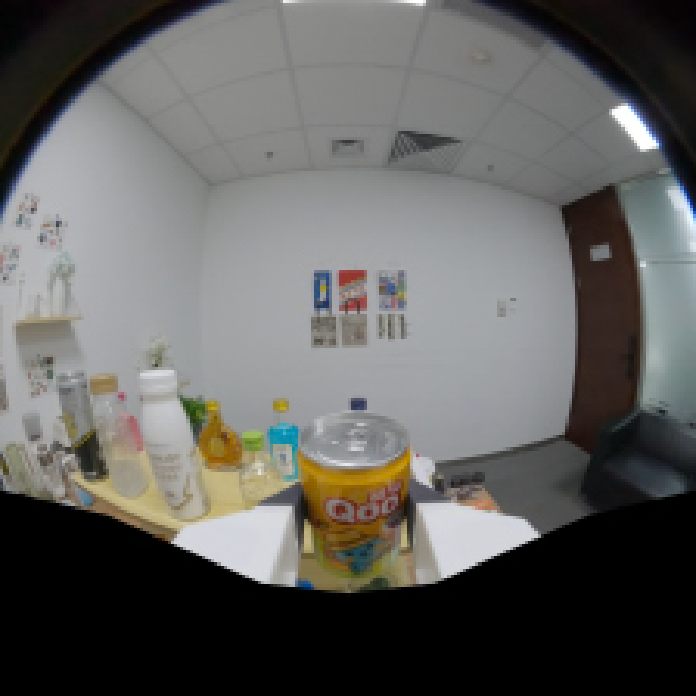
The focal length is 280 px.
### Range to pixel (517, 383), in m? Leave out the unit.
2.074

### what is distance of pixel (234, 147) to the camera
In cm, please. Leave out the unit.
140.2

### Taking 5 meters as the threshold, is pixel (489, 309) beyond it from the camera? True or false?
False.

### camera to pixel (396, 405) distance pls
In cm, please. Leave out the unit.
205.2

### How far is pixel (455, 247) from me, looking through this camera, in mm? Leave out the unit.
1963

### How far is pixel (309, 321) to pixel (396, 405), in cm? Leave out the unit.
92.1

